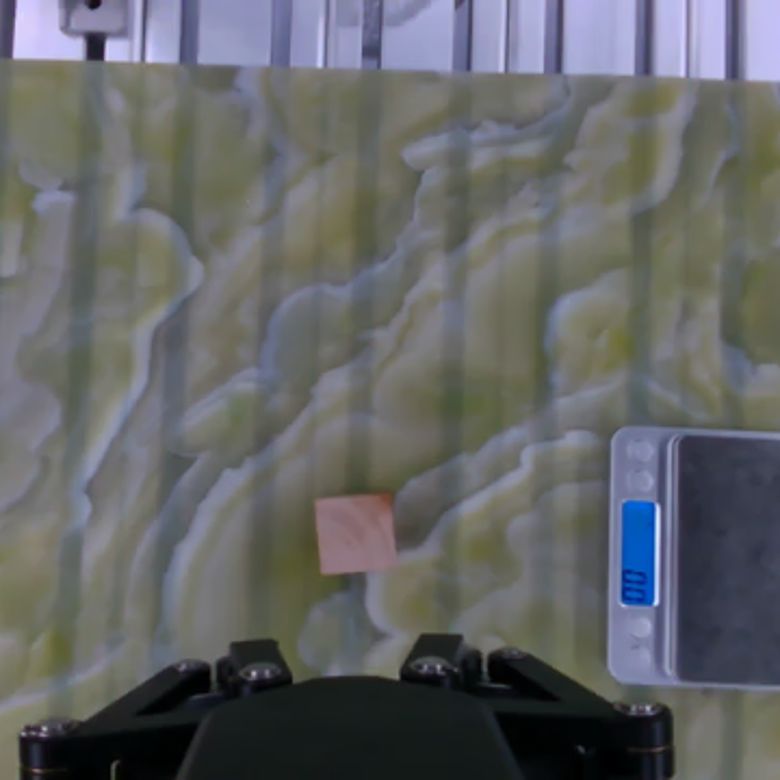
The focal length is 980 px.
The block measures 1 in across.
Looking through the camera, the block is about 15 in away.
